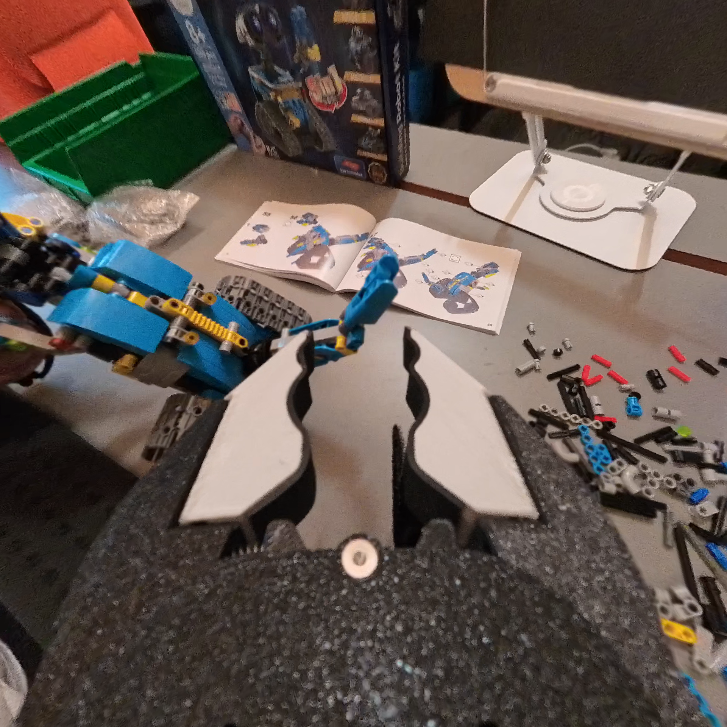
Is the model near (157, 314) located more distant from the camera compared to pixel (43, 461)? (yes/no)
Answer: no
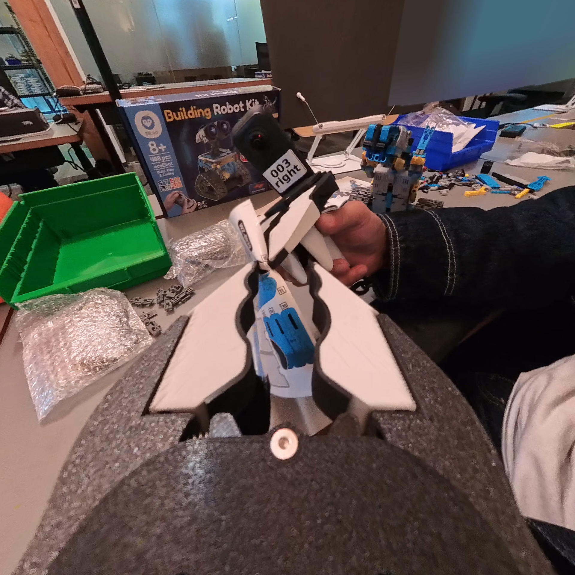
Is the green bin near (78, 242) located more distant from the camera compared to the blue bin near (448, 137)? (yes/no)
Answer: no
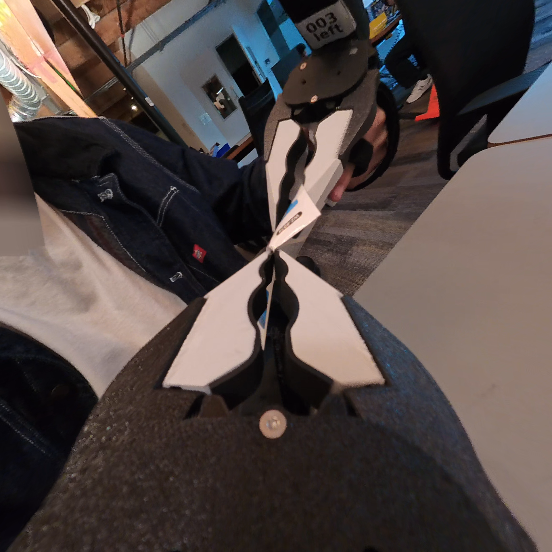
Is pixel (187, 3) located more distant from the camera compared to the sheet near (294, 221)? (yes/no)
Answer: yes
